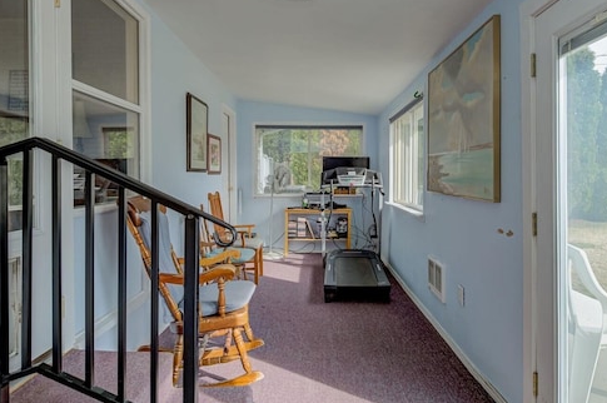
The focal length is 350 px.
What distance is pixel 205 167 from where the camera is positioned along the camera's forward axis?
362cm

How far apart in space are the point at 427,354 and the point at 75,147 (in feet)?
7.80

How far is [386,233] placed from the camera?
15.1ft

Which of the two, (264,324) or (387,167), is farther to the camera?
(387,167)

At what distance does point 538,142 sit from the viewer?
1.43 metres

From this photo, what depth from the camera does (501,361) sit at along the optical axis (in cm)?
177

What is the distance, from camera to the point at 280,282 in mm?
3929

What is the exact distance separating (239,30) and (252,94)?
2.30 meters

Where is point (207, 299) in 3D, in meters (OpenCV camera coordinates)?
(-0.54, 0.56, 2.04)

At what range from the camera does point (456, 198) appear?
2291 millimetres

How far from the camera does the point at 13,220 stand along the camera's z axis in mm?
1386

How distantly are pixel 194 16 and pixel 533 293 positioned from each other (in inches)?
100

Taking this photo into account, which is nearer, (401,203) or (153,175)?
(153,175)

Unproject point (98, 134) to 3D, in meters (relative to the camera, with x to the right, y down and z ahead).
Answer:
(-1.09, -0.36, 1.90)

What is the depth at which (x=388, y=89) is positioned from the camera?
3724 millimetres

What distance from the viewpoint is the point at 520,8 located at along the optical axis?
59.6 inches

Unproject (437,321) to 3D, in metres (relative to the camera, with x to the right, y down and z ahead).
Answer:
(1.05, 0.93, 2.66)

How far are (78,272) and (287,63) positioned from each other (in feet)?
7.67

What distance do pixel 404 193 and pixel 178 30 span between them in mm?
2957

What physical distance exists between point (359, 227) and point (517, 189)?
3.78m

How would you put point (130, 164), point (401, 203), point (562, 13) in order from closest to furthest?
point (562, 13), point (130, 164), point (401, 203)

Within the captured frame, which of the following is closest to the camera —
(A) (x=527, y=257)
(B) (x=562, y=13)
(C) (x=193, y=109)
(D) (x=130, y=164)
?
(B) (x=562, y=13)

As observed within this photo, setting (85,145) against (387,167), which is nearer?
(85,145)
